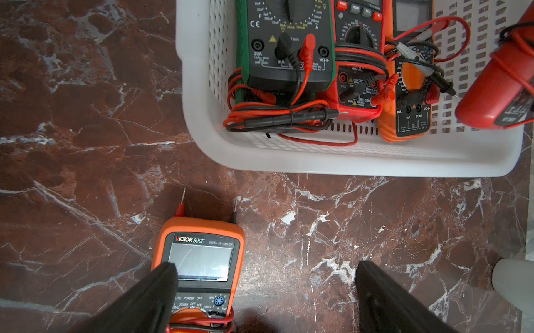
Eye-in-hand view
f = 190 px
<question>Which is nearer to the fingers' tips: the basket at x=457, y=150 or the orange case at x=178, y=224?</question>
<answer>the orange case</answer>
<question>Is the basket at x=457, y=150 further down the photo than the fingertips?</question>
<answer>no</answer>
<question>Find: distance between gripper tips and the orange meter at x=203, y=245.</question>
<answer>10.2 cm</answer>
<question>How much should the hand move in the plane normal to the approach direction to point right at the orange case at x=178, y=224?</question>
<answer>7.9 cm to the left, then 3.4 cm down</answer>
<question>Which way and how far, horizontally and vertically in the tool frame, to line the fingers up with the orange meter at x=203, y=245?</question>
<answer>5.9 cm to the left, then 5.4 cm down</answer>
